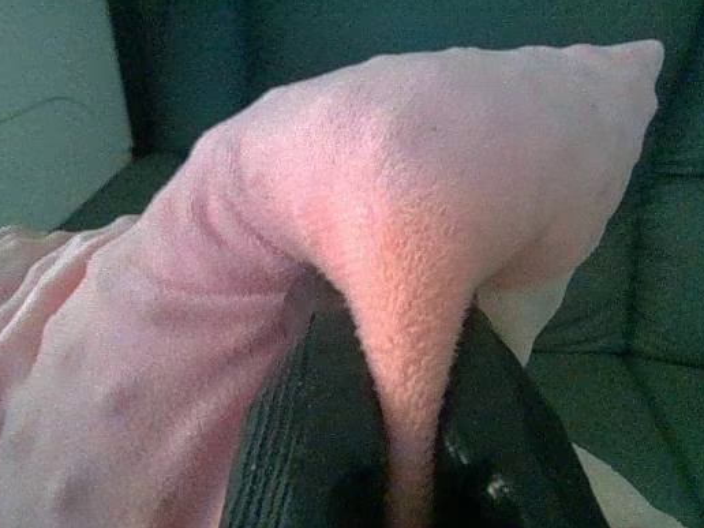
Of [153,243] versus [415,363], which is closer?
[415,363]

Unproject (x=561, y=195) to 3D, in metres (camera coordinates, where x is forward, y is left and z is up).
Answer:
(0.092, -0.035, 0.011)

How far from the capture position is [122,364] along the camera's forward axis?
101mm

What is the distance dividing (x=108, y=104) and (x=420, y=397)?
748 mm

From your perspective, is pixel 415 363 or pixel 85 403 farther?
pixel 85 403

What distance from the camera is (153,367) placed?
99 millimetres

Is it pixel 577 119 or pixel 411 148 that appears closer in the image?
pixel 411 148

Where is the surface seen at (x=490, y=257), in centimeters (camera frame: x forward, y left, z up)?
(7.5, -1.9, 0.1)

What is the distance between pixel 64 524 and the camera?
0.283 feet

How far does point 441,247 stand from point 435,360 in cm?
1.4

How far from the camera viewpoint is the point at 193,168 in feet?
0.372

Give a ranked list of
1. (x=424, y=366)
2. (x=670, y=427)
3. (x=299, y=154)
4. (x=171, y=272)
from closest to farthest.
(x=424, y=366) → (x=299, y=154) → (x=171, y=272) → (x=670, y=427)

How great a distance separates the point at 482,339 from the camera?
2.66 inches

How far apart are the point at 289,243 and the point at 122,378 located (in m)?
0.041

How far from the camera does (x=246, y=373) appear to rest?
3.83 inches

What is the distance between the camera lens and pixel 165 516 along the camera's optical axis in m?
0.085

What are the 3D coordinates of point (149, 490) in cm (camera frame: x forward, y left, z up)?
(8.7, 3.3, -3.6)

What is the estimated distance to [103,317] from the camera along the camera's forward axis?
0.364 feet

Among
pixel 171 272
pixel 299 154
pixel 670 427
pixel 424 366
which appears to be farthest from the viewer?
pixel 670 427

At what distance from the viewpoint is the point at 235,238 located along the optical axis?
4.14 inches

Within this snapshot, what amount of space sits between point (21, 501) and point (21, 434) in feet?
0.047

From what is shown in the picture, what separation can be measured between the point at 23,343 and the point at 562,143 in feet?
0.397
